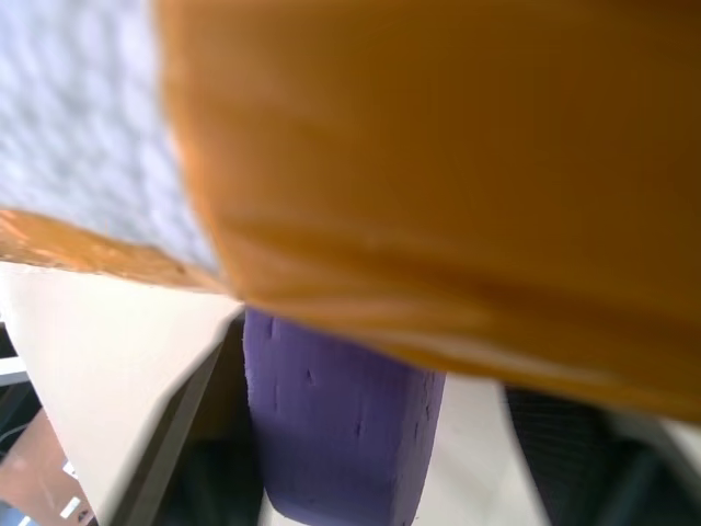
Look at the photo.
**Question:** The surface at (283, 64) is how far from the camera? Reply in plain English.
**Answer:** 0.05 m from the camera.

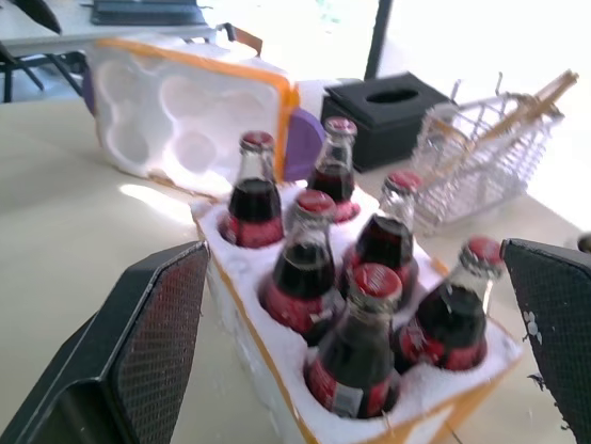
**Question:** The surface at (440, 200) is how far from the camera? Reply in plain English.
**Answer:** 0.55 m from the camera.

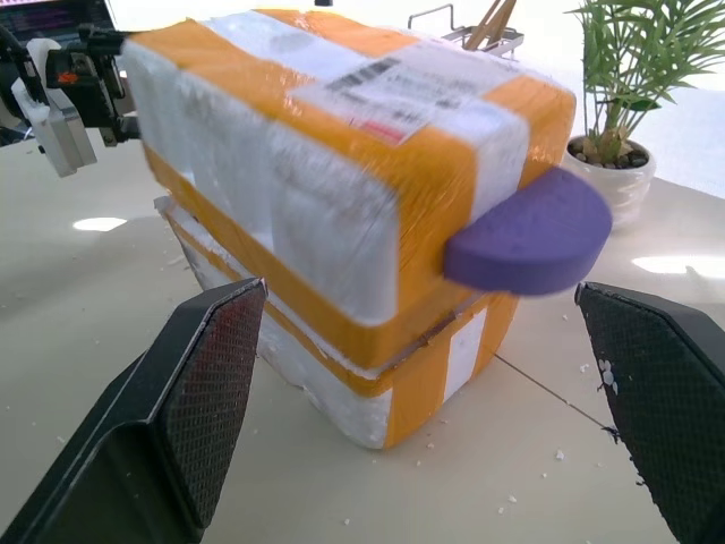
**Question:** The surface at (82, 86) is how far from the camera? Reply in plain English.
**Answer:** 0.28 m from the camera.

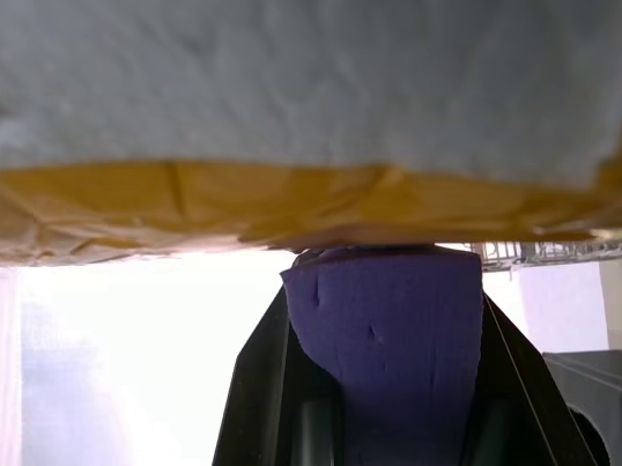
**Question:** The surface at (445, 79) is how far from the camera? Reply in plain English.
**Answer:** 0.05 m from the camera.

